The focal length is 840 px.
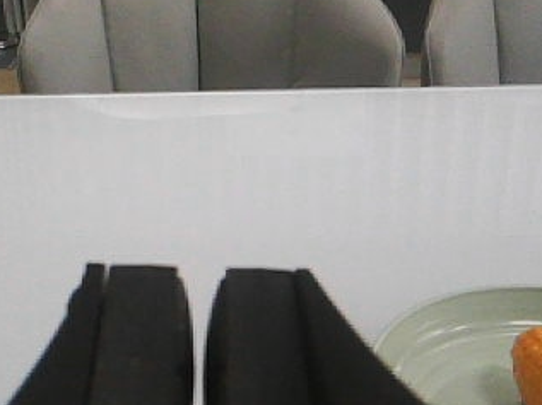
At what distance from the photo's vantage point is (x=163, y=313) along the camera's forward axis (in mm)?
99

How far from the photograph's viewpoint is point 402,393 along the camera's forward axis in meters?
0.084

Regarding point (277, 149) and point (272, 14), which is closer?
point (277, 149)

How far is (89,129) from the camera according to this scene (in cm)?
78.8

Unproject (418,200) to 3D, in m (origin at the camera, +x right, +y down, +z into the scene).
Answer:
(0.110, -0.002, 0.643)

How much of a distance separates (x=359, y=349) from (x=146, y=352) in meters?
0.023

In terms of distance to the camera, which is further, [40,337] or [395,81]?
[395,81]

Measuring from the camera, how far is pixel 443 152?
2.402 ft

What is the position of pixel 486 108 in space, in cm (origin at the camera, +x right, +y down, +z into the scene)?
(21.1, -9.3, 84.4)

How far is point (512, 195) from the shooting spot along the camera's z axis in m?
0.651

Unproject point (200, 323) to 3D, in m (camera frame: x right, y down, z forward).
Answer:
(-0.040, 0.069, 0.482)

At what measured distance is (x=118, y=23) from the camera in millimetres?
1101

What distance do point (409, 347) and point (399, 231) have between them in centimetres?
17.6

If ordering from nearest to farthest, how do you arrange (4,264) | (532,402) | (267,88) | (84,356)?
(84,356) < (532,402) < (4,264) < (267,88)

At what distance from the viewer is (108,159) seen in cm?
71.6

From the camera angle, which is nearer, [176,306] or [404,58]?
[176,306]

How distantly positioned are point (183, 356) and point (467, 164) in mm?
641

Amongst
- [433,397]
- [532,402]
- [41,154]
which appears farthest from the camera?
[41,154]

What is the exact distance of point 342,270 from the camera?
542 millimetres

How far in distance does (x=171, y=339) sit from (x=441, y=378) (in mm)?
349

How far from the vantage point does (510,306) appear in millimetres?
463

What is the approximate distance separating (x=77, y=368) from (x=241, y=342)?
19 millimetres

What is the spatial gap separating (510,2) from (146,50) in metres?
0.503
